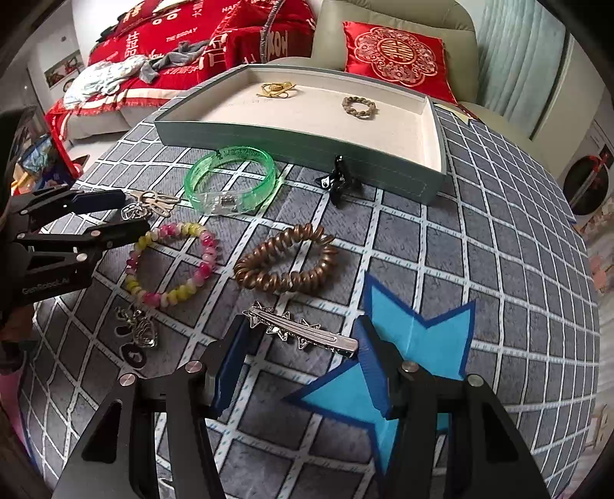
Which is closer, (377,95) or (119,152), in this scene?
(119,152)

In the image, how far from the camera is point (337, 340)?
0.377 feet

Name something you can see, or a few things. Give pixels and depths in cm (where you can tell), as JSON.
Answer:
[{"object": "silver charm", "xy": [141, 329], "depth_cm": 11.9}, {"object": "pink-yellow bead bracelet", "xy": [172, 264]}, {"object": "grey tray", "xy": [291, 134], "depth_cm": 16.1}, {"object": "blue paper star", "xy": [418, 345], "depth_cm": 11.9}, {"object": "silver star hair clip", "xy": [302, 329], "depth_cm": 11.9}, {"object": "brown spiral hair tie", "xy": [286, 261]}]

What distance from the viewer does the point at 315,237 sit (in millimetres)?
139

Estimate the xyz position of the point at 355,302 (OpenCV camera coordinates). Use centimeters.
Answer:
(3.2, 2.3, 13.3)

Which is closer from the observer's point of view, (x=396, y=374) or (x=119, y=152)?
(x=396, y=374)

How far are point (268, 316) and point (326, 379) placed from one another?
1.80 inches

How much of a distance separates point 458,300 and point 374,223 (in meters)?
0.081

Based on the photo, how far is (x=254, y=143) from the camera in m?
0.181

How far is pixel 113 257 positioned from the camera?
0.475 ft

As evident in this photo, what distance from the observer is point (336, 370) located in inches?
4.50

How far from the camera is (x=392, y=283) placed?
0.454 feet

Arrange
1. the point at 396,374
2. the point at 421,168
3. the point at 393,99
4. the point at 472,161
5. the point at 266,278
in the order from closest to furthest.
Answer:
1. the point at 396,374
2. the point at 266,278
3. the point at 421,168
4. the point at 472,161
5. the point at 393,99

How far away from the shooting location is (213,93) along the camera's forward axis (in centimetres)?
25.1

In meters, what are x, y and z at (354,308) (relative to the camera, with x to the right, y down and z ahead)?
(0.031, 0.026, 0.131)

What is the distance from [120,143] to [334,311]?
360 mm

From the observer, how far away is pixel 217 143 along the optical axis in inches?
7.65
